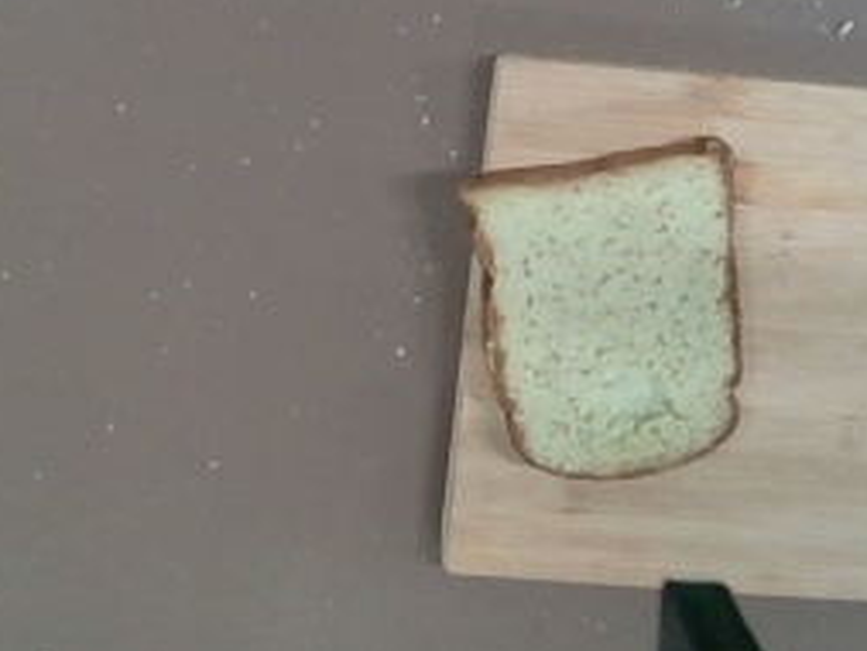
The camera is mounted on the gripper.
[request] For a two-finger grasp, how wide is the bread slice at pixel (608, 251), in mm?
[reply] 106 mm.
